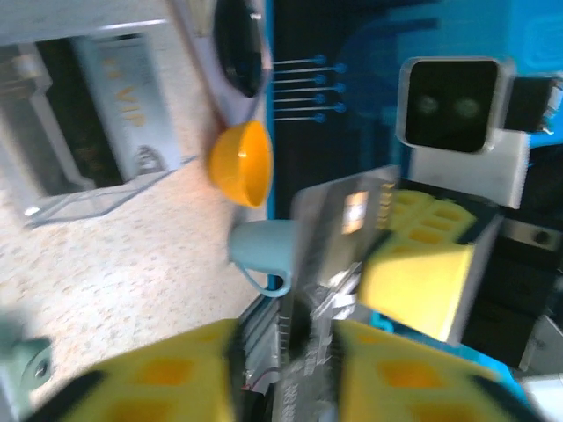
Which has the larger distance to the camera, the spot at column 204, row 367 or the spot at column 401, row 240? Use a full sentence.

In terms of distance to the camera, between the spot at column 204, row 367 and the spot at column 401, row 240 the larger belongs to the spot at column 401, row 240.

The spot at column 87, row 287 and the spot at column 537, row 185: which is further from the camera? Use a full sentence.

Between the spot at column 87, row 287 and the spot at column 537, row 185, the one lying at greater depth is the spot at column 87, row 287.

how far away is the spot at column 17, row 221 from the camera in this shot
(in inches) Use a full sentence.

From the lens, the spot at column 17, row 221 is about 8.1 inches away.

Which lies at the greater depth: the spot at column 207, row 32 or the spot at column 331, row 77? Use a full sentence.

Looking at the spot at column 207, row 32 and the spot at column 331, row 77, the one further back is the spot at column 331, row 77.

